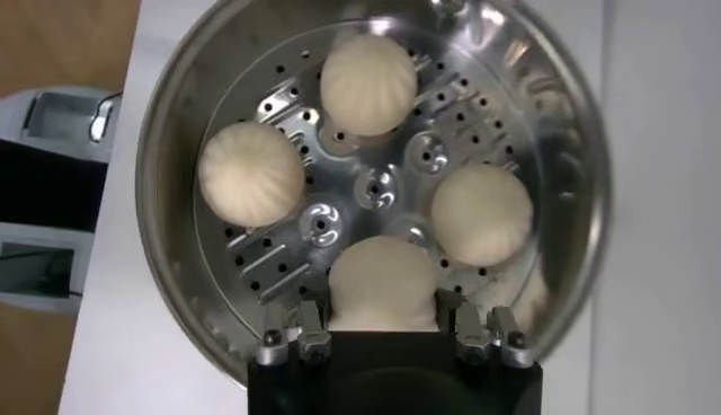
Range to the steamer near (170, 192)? 247 millimeters
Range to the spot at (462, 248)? 268 millimeters
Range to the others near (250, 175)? 246 millimeters
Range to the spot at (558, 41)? 249 millimeters
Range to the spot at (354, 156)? 302 millimeters
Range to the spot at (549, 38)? 248 millimeters
